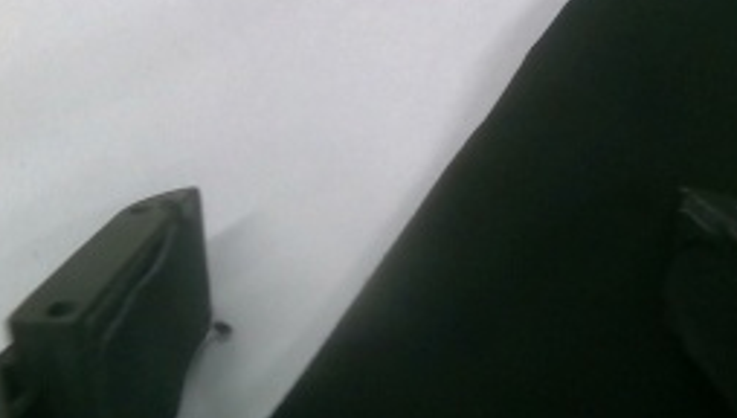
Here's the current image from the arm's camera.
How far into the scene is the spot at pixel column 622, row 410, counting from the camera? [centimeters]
Maybe 8.6 cm.
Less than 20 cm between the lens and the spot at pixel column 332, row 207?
yes
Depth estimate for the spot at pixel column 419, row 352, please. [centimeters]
It's 8.8 cm away.
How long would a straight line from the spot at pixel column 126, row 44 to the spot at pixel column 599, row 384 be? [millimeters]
They're about 107 mm apart.
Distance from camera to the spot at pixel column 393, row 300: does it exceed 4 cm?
yes
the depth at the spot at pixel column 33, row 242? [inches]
4.2 in or so.
